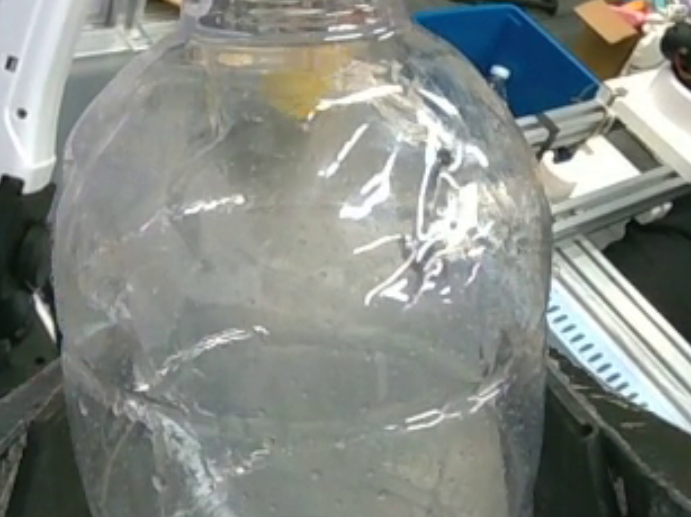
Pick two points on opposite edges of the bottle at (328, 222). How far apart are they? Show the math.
Real size ≈ 5.5 cm
Endpoints: (57, 222), (548, 222)
Apparent size = 548 − 57 = 491 px
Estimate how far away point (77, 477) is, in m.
0.10
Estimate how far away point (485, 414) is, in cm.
9.4
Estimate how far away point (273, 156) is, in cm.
8.6
